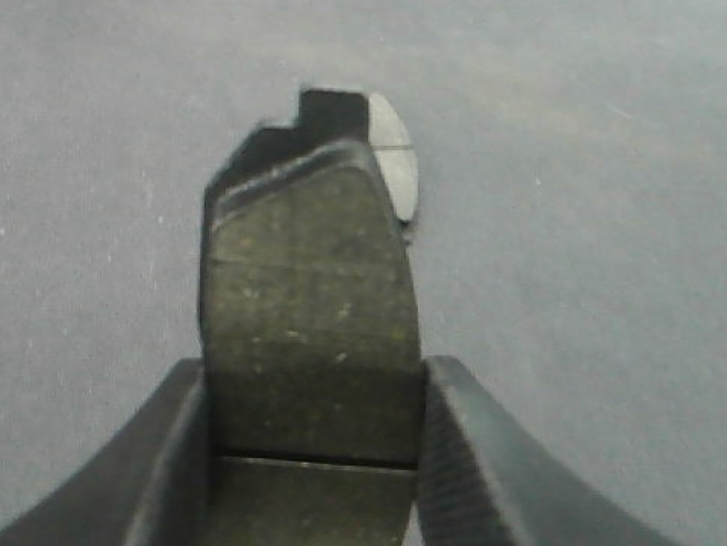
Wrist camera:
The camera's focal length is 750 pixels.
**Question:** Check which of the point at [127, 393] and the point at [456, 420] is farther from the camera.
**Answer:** the point at [127, 393]

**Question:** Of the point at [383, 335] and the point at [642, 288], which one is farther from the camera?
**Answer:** the point at [642, 288]

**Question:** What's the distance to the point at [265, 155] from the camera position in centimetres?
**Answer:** approx. 11.9 cm

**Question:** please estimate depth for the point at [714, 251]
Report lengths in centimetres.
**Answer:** approx. 45.9 cm

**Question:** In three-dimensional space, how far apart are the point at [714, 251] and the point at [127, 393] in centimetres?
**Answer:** approx. 34.3 cm

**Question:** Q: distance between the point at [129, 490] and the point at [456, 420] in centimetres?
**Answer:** approx. 4.3 cm

